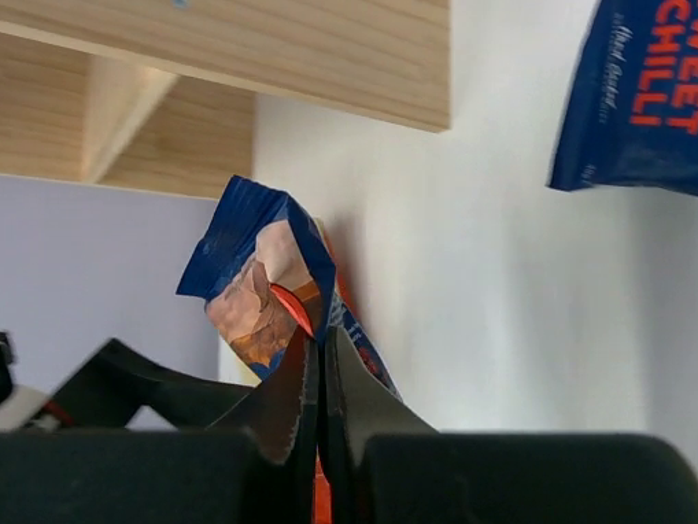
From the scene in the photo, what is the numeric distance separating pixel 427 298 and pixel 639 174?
0.190m

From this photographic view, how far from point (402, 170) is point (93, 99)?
34.7 centimetres

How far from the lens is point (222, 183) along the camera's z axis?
712mm

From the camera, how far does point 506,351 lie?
350 mm

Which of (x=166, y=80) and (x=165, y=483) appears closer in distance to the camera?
(x=165, y=483)

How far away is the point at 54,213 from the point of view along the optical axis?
0.726 meters

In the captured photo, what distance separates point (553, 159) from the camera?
30.1 centimetres

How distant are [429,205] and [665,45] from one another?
200mm

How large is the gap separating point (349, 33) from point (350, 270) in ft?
0.723

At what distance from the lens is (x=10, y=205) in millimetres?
697

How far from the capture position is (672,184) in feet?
0.816

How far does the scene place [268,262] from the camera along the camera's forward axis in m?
0.164

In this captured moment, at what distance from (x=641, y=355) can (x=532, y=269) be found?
0.268 feet

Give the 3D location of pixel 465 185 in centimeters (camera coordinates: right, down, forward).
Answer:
(8.4, -5.5, 39.0)

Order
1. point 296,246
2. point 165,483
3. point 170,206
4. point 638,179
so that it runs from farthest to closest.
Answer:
point 170,206 > point 638,179 > point 296,246 > point 165,483

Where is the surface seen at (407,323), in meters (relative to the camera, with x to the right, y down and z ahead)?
(0.047, 0.049, 0.435)

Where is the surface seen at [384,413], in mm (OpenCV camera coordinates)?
(6, 24, 86)

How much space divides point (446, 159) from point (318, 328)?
0.294 m

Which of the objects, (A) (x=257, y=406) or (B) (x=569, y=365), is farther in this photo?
(B) (x=569, y=365)

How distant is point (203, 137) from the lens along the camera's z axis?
69.7cm

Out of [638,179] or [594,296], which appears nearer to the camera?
[638,179]

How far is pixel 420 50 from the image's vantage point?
0.397 metres

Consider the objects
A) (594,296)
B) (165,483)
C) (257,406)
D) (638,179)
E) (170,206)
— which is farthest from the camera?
(170,206)
